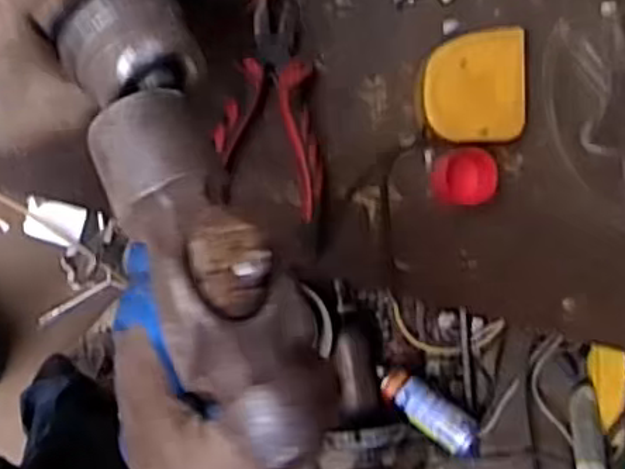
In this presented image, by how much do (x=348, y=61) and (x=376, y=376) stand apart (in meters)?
0.76

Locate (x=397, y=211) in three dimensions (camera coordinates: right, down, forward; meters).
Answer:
(0.054, -0.015, 0.574)

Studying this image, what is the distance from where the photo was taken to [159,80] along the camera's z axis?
0.29 m

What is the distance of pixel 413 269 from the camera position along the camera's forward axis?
0.57 metres

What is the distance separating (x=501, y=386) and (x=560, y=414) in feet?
0.29

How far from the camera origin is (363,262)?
22.48 inches

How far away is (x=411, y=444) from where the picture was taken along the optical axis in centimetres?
131.7

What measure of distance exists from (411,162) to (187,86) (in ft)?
0.95

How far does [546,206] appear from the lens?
596 mm

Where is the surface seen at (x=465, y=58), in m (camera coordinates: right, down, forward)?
(0.094, -0.111, 0.556)

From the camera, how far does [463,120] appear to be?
556 millimetres

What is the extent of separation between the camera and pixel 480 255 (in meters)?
0.59

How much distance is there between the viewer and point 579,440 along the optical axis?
119.8cm

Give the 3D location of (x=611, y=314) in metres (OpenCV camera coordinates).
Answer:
(0.196, 0.053, 0.595)

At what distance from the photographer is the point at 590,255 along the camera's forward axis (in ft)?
1.96
